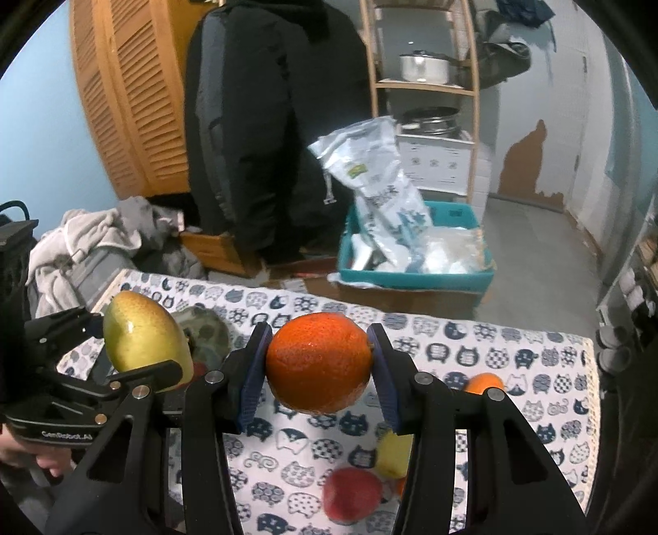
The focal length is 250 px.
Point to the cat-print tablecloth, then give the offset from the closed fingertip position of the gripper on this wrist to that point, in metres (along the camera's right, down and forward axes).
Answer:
(513,358), offset (0.306, 0.107, 0.162)

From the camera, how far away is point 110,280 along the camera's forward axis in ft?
1.908

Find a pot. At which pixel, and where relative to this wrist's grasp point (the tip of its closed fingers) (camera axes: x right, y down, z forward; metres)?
(423, 68), offset (0.284, -0.570, 0.357)

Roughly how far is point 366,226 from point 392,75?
626mm

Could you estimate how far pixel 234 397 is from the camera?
0.067m

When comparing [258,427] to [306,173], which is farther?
[306,173]

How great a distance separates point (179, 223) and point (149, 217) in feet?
0.613

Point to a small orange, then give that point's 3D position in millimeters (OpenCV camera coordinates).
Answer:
(483, 382), at (220, 154, 258)

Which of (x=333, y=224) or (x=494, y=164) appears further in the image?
(x=494, y=164)

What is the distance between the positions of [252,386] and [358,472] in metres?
0.239

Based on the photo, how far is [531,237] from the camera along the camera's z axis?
3.279ft

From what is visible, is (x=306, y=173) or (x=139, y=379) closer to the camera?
(x=139, y=379)

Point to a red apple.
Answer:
(353, 494)

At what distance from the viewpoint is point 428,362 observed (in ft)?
1.118

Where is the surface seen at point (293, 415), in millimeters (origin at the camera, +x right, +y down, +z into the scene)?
(-35, 207, 310)

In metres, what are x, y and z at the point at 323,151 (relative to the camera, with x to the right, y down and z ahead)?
(0.012, -0.234, 0.482)

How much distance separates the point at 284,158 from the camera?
56.6cm

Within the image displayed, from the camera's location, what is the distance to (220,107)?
1.592ft

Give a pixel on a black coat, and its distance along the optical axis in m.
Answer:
[271,123], 0.498 m

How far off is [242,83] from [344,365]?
1.964 feet

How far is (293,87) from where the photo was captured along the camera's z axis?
0.472 m

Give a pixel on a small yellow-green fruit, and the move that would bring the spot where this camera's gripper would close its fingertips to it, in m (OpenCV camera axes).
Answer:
(392, 452), offset (0.083, 0.174, 0.091)

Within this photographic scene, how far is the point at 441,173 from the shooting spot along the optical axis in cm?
62.1
